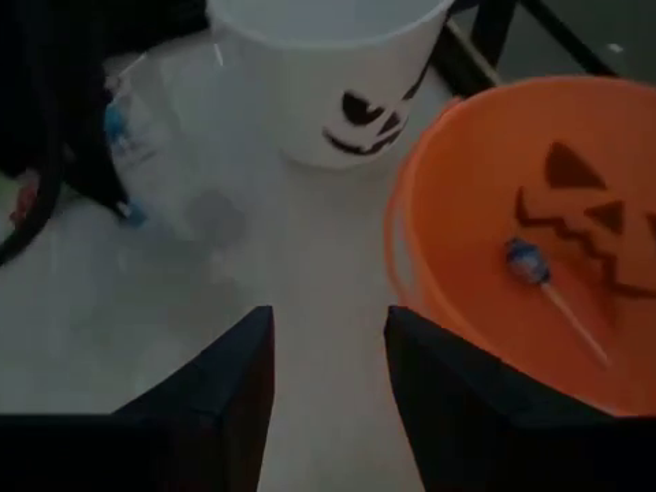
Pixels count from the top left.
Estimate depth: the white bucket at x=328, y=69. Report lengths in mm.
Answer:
About 233 millimeters.
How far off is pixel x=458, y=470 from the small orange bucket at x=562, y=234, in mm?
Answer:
Roughly 232 millimeters.
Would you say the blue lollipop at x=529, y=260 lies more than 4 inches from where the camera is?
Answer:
Yes
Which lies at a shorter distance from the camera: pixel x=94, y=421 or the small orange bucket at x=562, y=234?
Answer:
The closer one is pixel x=94, y=421.
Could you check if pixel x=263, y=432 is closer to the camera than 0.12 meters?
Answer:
Yes
